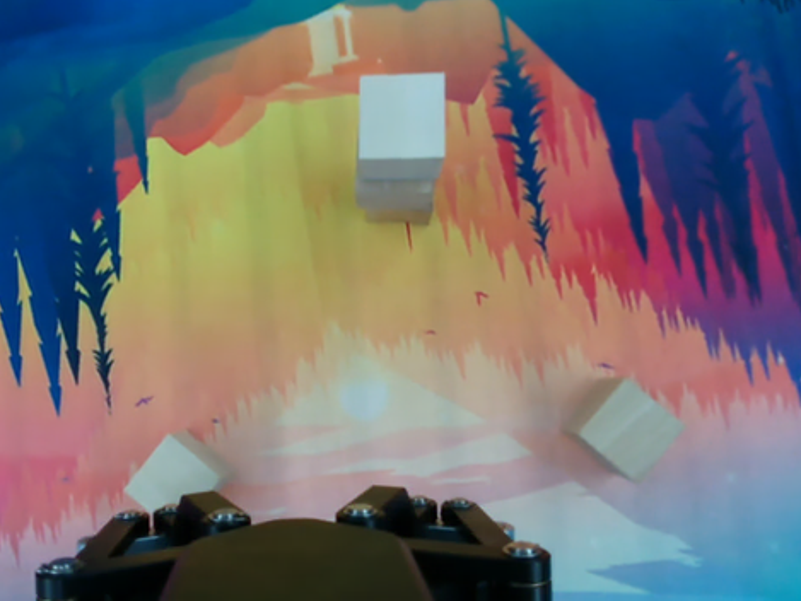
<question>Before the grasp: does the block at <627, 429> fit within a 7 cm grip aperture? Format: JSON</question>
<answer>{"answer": true}</answer>
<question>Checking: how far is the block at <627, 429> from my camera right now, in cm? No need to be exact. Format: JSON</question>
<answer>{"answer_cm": 31}</answer>
